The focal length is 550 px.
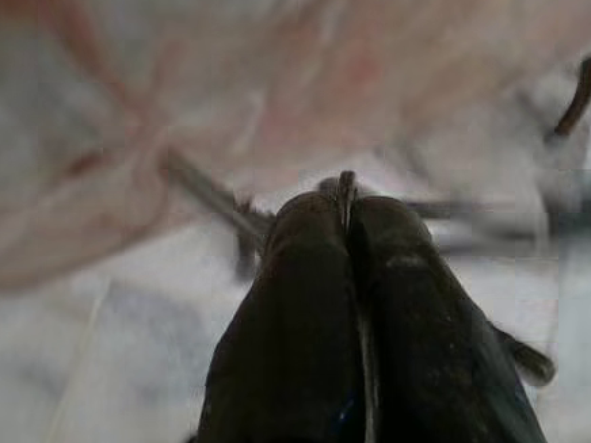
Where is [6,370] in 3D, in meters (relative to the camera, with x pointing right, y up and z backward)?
(-0.332, -0.170, -0.636)

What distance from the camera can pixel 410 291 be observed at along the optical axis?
0.065m

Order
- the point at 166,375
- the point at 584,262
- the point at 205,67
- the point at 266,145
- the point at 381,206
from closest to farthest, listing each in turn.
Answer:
the point at 381,206, the point at 205,67, the point at 266,145, the point at 166,375, the point at 584,262

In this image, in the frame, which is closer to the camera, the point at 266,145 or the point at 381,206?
the point at 381,206

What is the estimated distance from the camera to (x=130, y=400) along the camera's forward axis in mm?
648

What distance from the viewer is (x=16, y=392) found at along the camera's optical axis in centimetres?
63.4

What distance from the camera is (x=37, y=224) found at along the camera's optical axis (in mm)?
301

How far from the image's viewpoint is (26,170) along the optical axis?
23.4cm

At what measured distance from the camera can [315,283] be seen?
0.064 metres

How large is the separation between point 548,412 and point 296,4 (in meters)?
0.691

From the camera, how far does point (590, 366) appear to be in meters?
0.737

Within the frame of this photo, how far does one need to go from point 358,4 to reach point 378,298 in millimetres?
193

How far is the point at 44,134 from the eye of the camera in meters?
0.212

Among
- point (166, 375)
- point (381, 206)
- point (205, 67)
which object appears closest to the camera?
point (381, 206)

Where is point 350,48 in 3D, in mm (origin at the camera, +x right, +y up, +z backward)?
(27, 87, -267)

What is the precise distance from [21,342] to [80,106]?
53.1 centimetres

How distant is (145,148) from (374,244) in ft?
0.711

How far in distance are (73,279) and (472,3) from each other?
1.828 ft

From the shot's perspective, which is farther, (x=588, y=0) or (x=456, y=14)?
(x=588, y=0)

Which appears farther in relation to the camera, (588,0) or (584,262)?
(584,262)

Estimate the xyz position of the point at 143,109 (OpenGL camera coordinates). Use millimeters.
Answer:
(-65, 48, -229)

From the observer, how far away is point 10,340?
25.27 inches

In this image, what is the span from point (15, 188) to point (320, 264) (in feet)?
0.732
